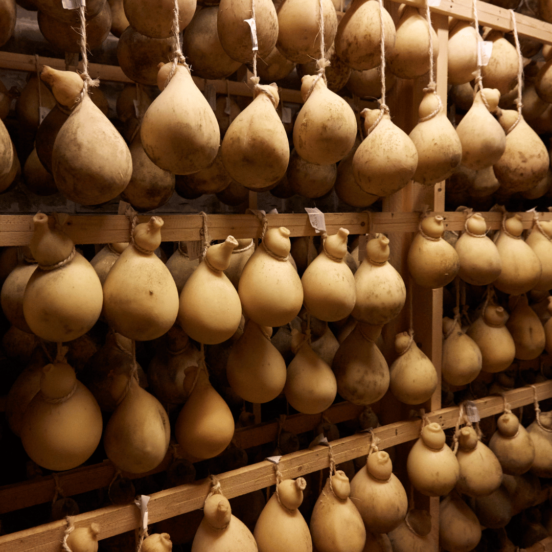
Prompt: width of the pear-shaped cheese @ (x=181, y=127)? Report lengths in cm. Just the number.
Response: 13.6

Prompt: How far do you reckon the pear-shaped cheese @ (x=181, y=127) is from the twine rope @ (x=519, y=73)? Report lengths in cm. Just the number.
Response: 96.7

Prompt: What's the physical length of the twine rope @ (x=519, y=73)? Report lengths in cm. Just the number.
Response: 28.4

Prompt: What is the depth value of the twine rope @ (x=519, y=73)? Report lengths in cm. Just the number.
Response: 200.7

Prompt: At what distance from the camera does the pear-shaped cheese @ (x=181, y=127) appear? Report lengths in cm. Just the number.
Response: 144.0

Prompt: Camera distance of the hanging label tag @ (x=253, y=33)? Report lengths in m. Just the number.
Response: 1.525

